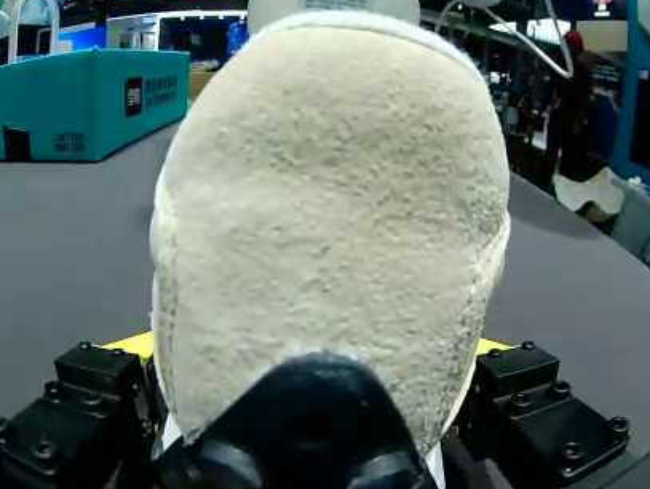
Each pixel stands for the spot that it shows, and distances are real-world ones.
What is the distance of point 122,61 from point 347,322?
462 millimetres

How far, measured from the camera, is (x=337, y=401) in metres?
0.048

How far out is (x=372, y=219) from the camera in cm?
5.3

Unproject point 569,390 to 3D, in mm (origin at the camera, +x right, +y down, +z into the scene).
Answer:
(57, 36, 59)

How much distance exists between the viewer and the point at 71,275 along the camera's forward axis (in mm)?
160

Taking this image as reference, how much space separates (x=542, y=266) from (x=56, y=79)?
0.543 metres

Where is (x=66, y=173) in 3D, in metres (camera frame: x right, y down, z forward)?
(-0.298, -0.073, 0.299)

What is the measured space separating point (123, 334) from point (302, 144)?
13.6 cm

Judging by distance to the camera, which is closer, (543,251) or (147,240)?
(147,240)

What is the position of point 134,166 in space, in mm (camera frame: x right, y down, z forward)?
(-218, -84, 336)

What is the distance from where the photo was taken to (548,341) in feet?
0.506

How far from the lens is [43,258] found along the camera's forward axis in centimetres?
16.7

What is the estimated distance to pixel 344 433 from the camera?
4.7cm

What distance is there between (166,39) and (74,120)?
605.4 cm

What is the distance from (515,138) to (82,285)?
3.001 m

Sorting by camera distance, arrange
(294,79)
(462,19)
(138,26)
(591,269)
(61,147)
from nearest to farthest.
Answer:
(294,79), (591,269), (61,147), (462,19), (138,26)

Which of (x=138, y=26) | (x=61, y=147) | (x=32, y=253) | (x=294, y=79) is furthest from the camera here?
(x=138, y=26)

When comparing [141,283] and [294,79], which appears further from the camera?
[141,283]

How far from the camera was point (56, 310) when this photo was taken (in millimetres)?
134

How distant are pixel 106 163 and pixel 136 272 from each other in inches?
9.73

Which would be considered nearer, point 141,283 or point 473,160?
point 473,160

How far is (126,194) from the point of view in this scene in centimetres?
27.0

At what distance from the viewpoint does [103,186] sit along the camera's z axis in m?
0.280
